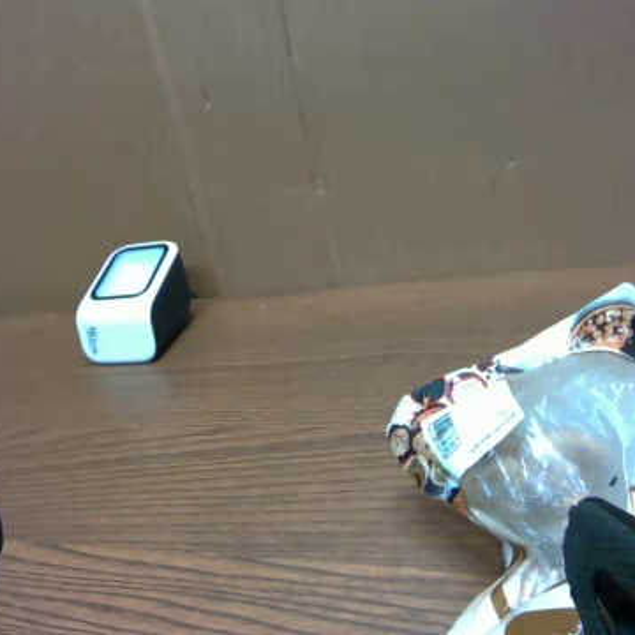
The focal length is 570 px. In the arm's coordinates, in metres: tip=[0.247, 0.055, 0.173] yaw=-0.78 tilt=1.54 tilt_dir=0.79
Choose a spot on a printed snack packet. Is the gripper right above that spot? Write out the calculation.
Printed snack packet: at (475, 410)
Where the gripper would land: below the image
Error right in the image ≈ 0.068 m
Error up in the image ≈ 0.162 m
Image right, in the arm's axes = (cos(yaw), sin(yaw)) = (cos(-0.78), sin(-0.78)) = (0.711, -0.703)
Image up, in the arm's axes = (-sin(yaw), cos(yaw)) = (0.703, 0.711)
Move = error right · image right + error up · image up = 0.068 · (0.711, -0.703) + 0.162 · (0.703, 0.711) = (0.162, 0.067) m
Target = tip + move = (0.247, 0.055) + (0.162, 0.067) = (0.409, 0.122) m
Length of the move = √(0.162² + 0.067²) = 0.175 m
Lined up (within 0.02 m)? 0.175 ≥ 0.02, so no
